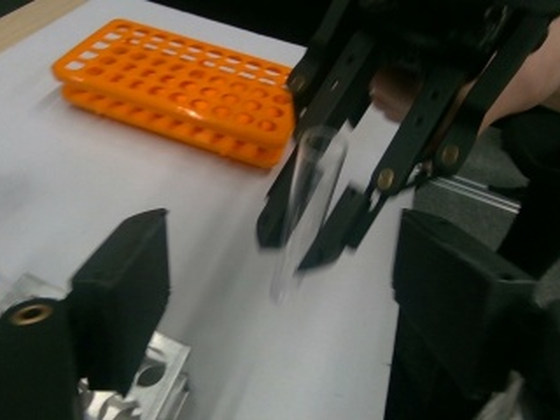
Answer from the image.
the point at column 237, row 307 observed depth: 11.1 in
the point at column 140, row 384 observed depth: 6.7 in
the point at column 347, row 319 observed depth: 11.5 in
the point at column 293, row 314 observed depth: 11.3 in
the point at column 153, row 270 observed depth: 3.4 in
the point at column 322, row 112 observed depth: 6.2 in
